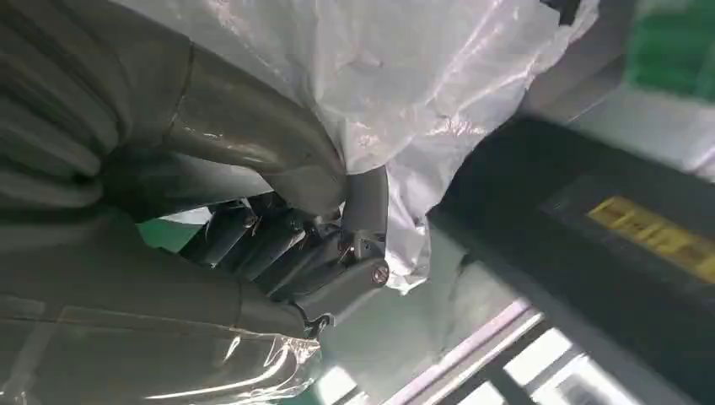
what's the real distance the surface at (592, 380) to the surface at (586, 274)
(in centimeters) 292.4 cm
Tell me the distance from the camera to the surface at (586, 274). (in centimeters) 22.0 cm
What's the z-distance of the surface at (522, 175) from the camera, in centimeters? 29.3 cm
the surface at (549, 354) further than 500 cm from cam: no
